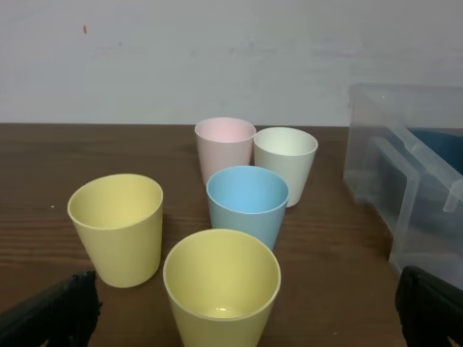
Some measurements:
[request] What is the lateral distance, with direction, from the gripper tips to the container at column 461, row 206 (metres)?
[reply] right 0.168 metres
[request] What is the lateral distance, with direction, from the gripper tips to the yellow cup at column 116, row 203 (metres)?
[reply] left 0.118 metres
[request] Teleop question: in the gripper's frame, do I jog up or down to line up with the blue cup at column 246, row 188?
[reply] down
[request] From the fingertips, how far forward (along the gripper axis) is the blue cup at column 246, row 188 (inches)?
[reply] 8.3 inches
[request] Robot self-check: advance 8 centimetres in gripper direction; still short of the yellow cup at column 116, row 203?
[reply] yes
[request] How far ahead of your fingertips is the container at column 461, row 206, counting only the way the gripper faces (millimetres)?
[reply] 131 millimetres
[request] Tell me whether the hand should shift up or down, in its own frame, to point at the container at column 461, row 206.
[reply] down
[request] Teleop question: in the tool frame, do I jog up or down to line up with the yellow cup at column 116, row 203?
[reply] down
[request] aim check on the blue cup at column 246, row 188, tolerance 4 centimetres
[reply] no
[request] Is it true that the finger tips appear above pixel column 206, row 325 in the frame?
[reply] yes
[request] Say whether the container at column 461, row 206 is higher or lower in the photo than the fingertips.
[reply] higher
